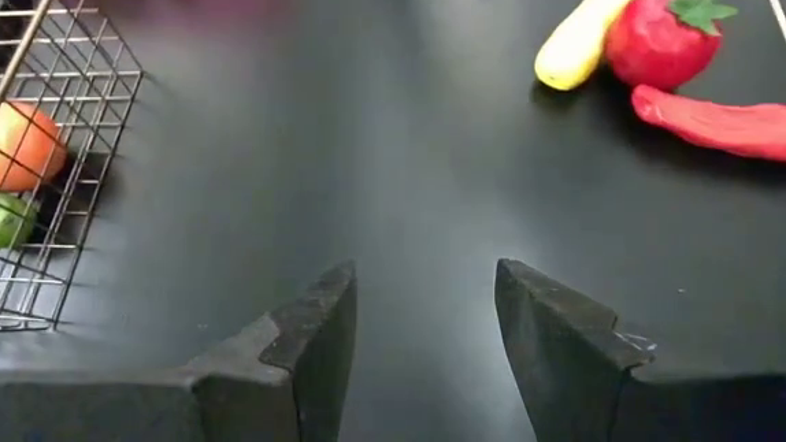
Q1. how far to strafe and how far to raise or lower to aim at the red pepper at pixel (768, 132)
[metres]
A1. 0.230 metres right, 0.001 metres up

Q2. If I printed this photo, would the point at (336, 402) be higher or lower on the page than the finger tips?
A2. lower

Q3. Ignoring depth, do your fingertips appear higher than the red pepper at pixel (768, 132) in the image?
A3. no

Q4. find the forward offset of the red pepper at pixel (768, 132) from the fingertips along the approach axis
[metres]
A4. roughly 0.179 metres

